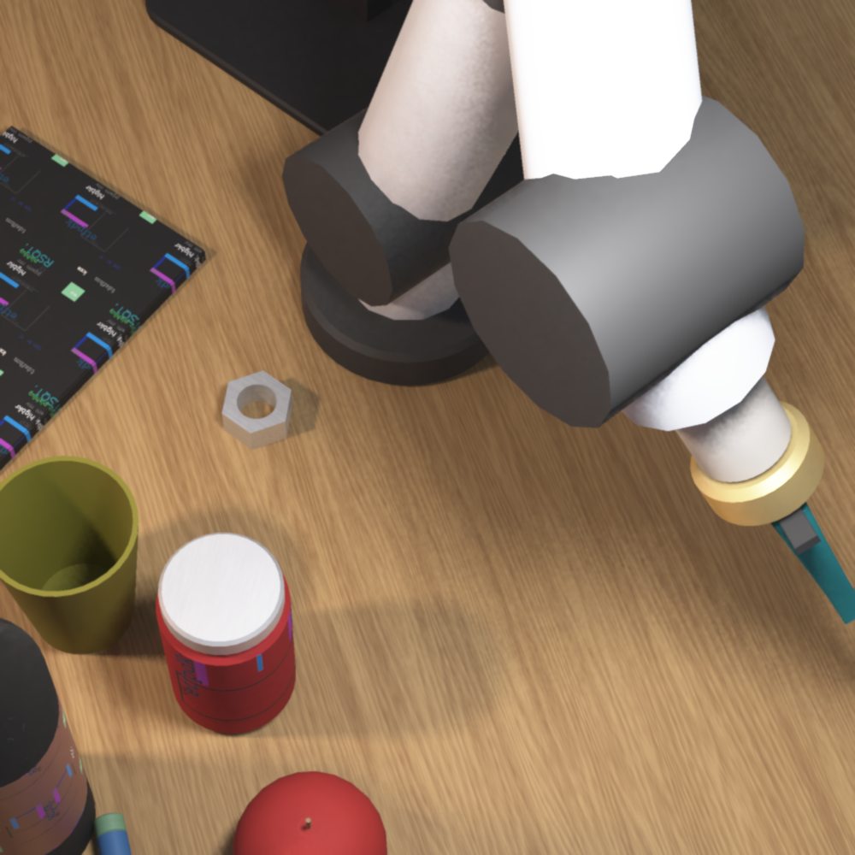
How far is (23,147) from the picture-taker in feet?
4.225

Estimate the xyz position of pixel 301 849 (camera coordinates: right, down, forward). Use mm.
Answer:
(-64, 213, 995)

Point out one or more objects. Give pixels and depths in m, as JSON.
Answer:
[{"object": "cup", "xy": [70, 549], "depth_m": 1.133}, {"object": "jar", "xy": [227, 632], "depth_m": 0.999}]

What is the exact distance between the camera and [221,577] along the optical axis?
1015 millimetres

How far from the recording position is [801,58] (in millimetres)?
1358

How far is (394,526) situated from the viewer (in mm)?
1170

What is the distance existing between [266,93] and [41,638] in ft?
1.344

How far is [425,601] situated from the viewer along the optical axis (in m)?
1.146

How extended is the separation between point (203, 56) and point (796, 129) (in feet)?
1.328

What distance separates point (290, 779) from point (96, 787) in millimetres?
127

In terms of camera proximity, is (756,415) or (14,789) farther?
(14,789)

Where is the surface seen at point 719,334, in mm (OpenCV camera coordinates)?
(122, -39, 822)

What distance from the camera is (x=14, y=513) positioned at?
1078 millimetres

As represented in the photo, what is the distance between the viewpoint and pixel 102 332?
1219 mm

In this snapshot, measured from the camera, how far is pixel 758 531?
1175mm

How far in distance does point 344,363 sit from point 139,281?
142 millimetres

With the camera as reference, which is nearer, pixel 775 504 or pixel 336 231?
pixel 775 504
